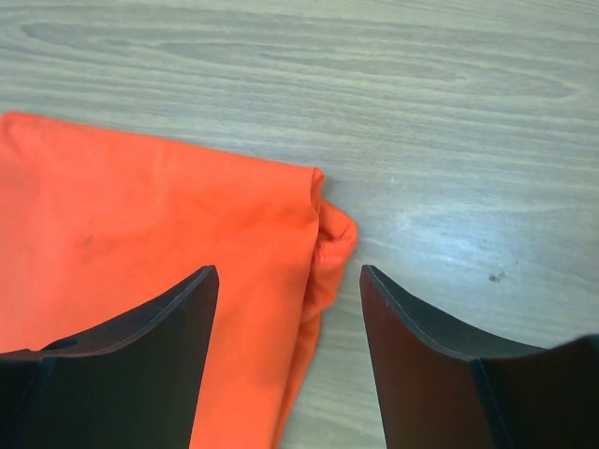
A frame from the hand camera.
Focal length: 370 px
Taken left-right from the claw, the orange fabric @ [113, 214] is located 11 centimetres left.
